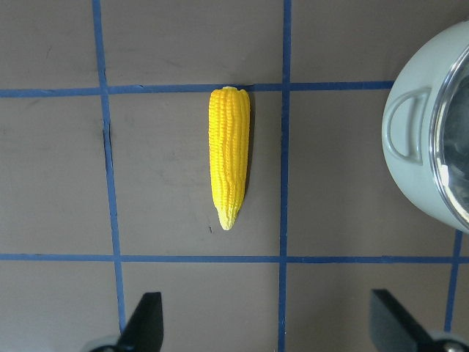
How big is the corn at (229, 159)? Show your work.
Real span ≈ 18.2 cm
Edges: (229, 86), (229, 229)
Span in pixels = 229 - 86 = 143 px
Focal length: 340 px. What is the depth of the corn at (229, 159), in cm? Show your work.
Depth = focal length × real span / span in pixels = 340 × 18.2 / 143 = 43.3 cm
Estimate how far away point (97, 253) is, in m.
0.495
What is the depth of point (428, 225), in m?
0.462
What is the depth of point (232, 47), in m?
0.432
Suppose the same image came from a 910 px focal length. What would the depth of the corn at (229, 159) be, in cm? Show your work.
Depth = focal length × real span / span in pixels = 910 × 18.2 / 143 = 115.8 cm
